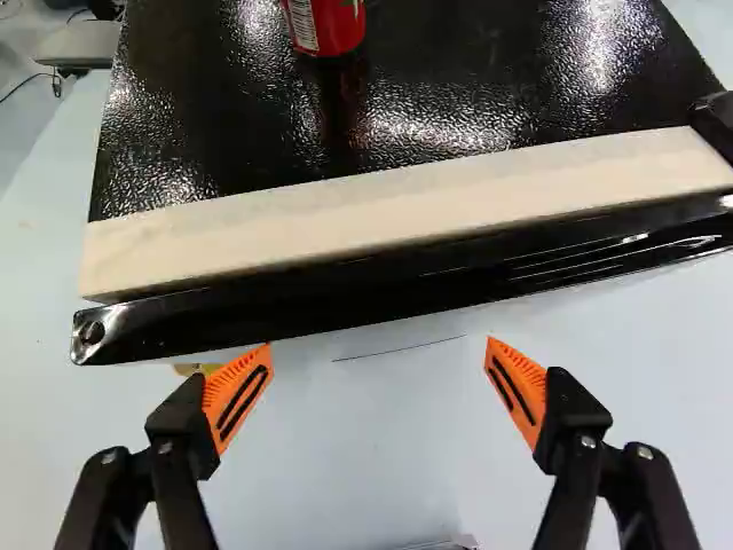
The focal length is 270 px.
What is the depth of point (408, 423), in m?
0.854
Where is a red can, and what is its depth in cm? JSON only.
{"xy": [326, 28], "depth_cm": 18.2}
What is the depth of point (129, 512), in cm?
9.9
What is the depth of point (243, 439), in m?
0.841
